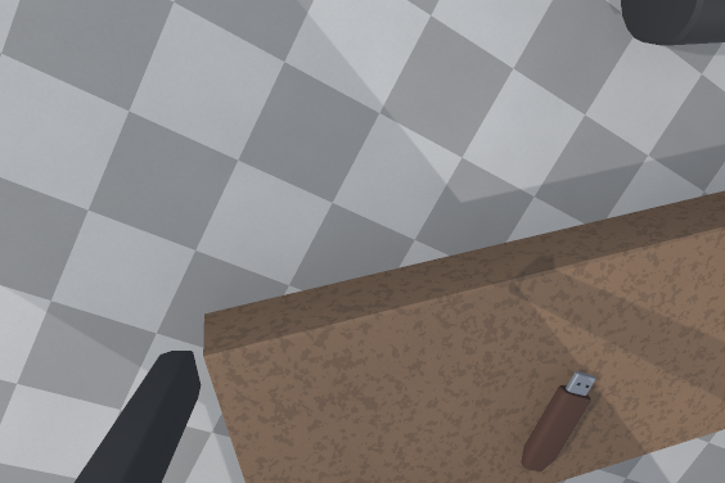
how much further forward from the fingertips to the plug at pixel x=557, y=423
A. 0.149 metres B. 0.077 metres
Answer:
B
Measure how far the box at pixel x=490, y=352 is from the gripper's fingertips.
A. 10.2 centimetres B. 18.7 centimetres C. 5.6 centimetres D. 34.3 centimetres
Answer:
A
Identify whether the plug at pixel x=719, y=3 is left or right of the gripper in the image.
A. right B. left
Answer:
A
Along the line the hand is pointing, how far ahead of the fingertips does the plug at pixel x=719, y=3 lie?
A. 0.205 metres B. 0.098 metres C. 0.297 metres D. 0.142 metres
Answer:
B
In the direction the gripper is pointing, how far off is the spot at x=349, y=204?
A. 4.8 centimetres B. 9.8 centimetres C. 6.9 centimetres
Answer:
B
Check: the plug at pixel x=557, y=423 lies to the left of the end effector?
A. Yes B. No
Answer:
B
